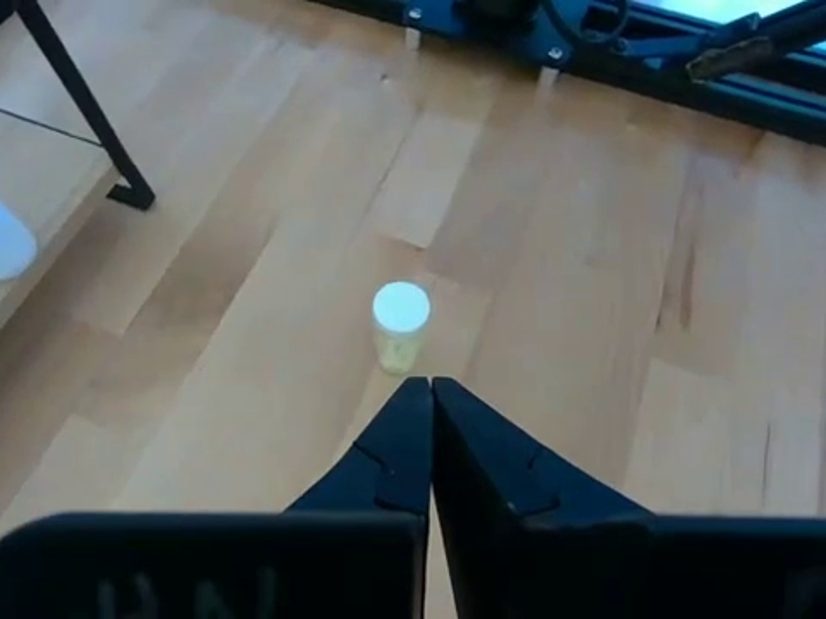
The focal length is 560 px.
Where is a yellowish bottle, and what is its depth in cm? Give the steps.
Location: (400, 306)
Endpoints: (376, 328), (424, 328)
Apparent span = 424 - 376 = 48 px
Real span ≈ 2.2 cm
Depth = focal length × real span / apparent span = 560 × 2.2 / 48 = 25.7 cm
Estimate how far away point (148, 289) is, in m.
0.331
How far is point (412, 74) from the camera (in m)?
0.416
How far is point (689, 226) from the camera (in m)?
0.357
